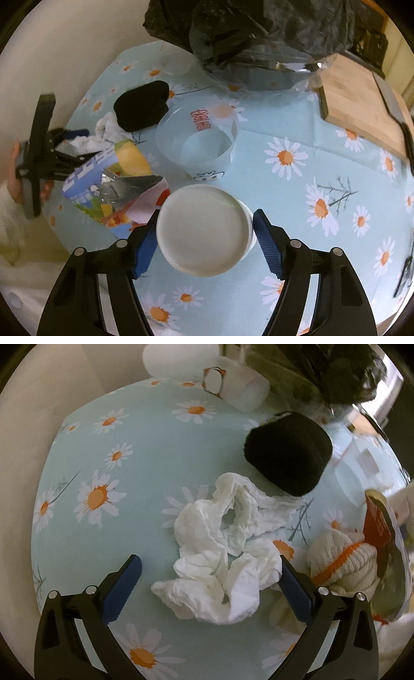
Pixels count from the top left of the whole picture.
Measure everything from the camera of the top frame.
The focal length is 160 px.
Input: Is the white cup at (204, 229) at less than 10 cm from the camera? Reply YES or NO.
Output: YES
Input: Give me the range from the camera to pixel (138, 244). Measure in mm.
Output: around 75 mm
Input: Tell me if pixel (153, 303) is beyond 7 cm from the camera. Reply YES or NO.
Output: YES
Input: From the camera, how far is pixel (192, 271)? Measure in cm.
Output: around 7.6 cm
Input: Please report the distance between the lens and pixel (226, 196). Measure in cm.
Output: around 8.6 cm
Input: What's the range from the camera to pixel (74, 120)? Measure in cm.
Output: around 30.6 cm
